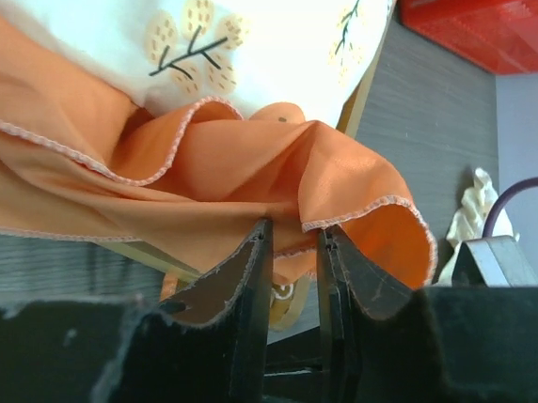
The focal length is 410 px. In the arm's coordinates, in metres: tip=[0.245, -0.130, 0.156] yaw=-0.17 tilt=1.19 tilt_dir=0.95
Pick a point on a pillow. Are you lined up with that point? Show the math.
Pillow: pixel (250, 27)
Spot straight below the gripper: (298, 228)
Offset right in the image ≈ -0.024 m
Offset up in the image ≈ 0.069 m
Image right, in the arm's axes = (cos(yaw), sin(yaw)) = (cos(-0.17), sin(-0.17)) = (0.986, -0.169)
Image up, in the arm's axes = (-sin(yaw), cos(yaw)) = (0.169, 0.986)
Move = offset right × image right + offset up × image up = -0.024 × (0.986, -0.169) + 0.069 × (0.169, 0.986) = (-0.012, 0.072) m
Goal = tip + move = (0.245, -0.130) + (-0.012, 0.072) = (0.233, -0.058) m
Distance to move = √((-0.012)² + 0.072²) = 0.073 m
Lined up (within 0.02 m)? 0.073 ≥ 0.02, so no
